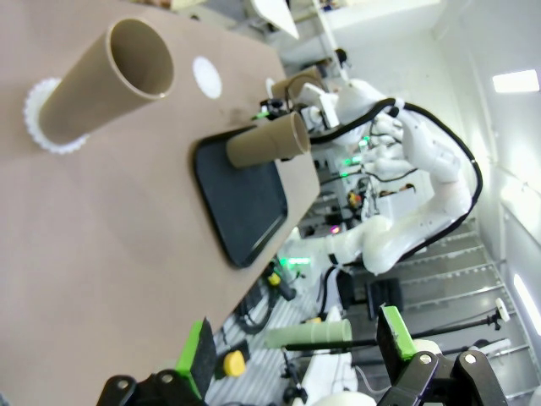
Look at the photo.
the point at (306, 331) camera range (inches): 33.1
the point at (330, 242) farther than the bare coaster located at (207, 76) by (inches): 17.3
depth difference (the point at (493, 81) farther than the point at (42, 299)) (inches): 99.7
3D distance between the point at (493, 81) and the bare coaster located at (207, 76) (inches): 148.1
